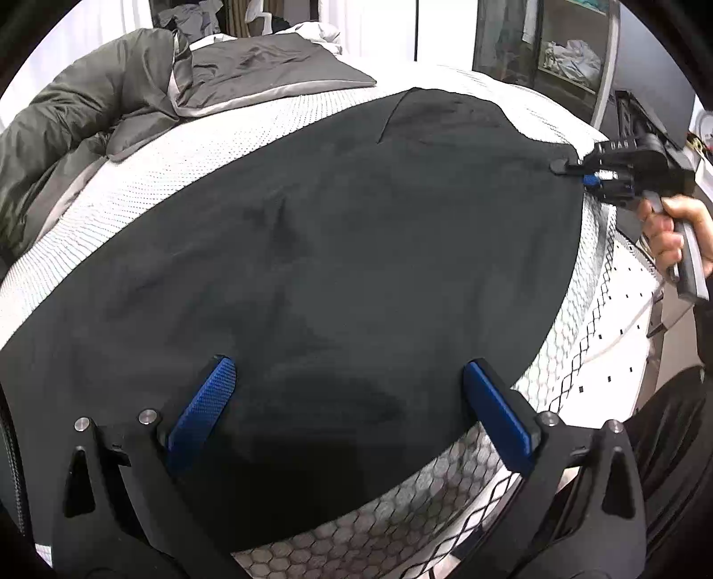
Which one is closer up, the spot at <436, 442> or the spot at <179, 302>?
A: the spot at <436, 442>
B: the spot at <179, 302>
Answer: A
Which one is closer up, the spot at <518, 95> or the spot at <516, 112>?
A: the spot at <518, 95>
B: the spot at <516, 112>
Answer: B
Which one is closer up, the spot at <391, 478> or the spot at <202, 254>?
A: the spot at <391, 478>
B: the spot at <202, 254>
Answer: A
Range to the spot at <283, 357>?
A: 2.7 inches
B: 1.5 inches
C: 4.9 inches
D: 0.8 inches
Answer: C
